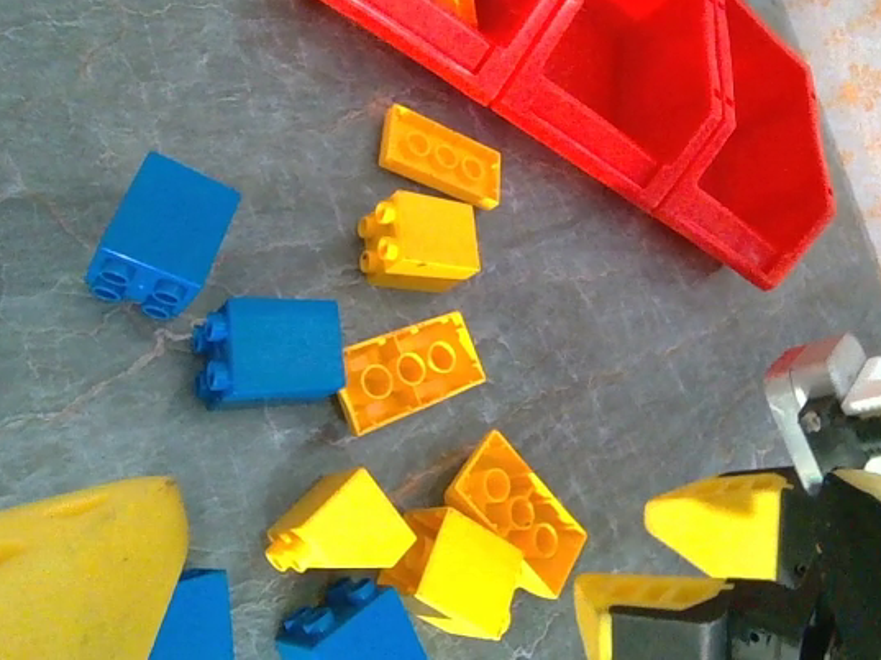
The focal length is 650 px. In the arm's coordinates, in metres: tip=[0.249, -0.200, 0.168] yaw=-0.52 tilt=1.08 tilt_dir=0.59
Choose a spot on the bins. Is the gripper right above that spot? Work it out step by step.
Bins: at (602, 160)
Spot straight below the gripper: (187, 550)
Error right in the picture: about 0.169 m
Error up in the picture: about 0.202 m
Picture right, in the arm's axes = (cos(yaw), sin(yaw)) = (cos(-0.52), sin(-0.52)) = (0.868, -0.497)
Picture up, in the arm's axes = (-sin(yaw), cos(yaw)) = (0.497, 0.868)
Move = error right * picture right + error up * picture up = 0.169 * (0.868, -0.497) + 0.202 * (0.497, 0.868) = (0.247, 0.091) m
New position = tip + move = (0.249, -0.200) + (0.247, 0.091) = (0.496, -0.109) m
Length of the move = sqrt(0.247^2 + 0.091^2) = 0.263 m
Lined up (within 0.02 m)? 0.263 >= 0.02, so no
